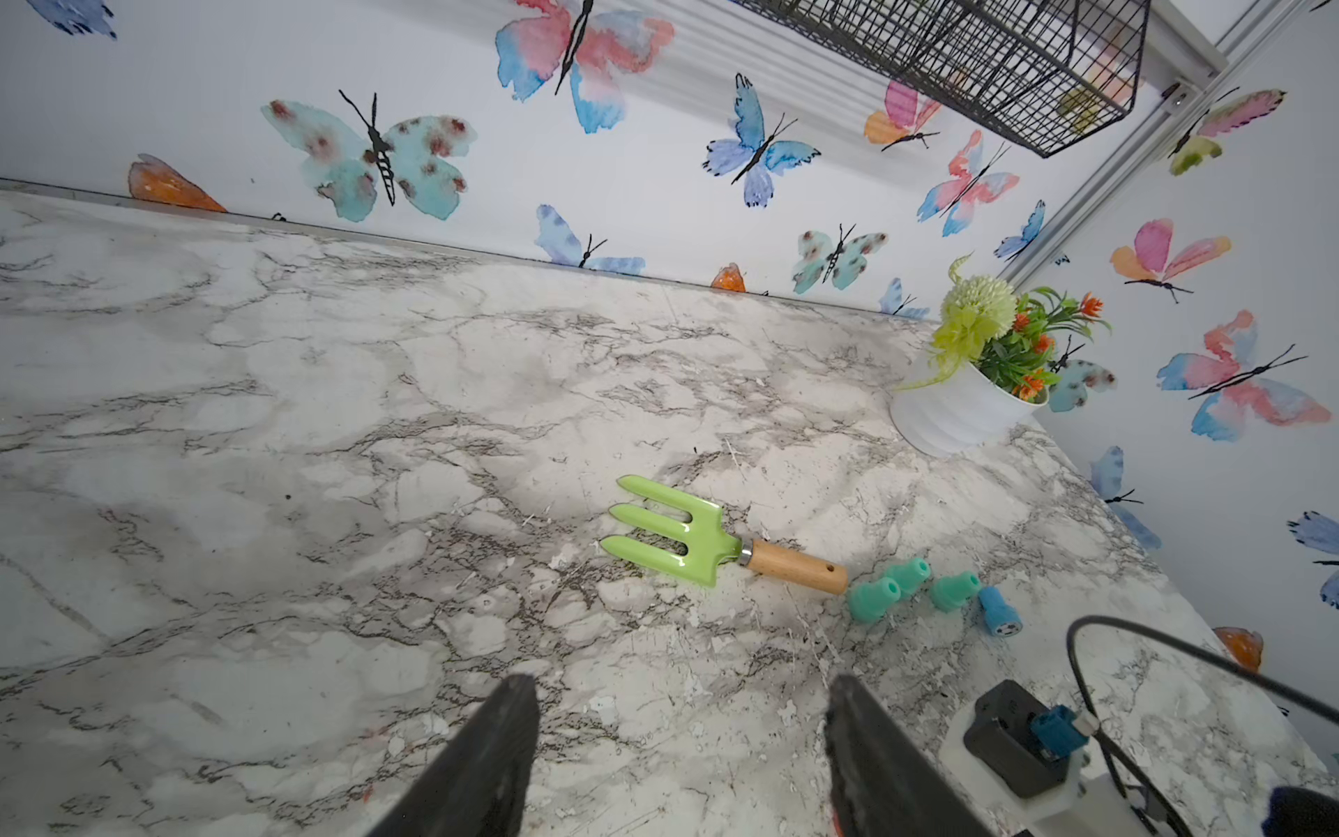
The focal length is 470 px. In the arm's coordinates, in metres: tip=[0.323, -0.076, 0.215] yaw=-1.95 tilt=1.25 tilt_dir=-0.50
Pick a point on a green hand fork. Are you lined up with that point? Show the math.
Green hand fork: pixel (713, 547)
Spot straight below the gripper: (528, 816)
Error right in the image: about 0.105 m
Error up in the image: about 0.156 m
Image right, in the arm's axes = (cos(yaw), sin(yaw)) = (cos(-1.95), sin(-1.95)) = (-0.370, -0.929)
Image up, in the arm's axes = (-sin(yaw), cos(yaw)) = (0.929, -0.370)
Move = error right * image right + error up * image up = 0.105 * (-0.370, -0.929) + 0.156 * (0.929, -0.370) = (0.106, -0.155) m
New position = tip + move = (0.323, -0.076) + (0.106, -0.155) = (0.429, -0.231) m
Distance to move = sqrt(0.106^2 + (-0.155)^2) = 0.188 m
Lined up (within 0.02 m)? 0.188 >= 0.02, so no
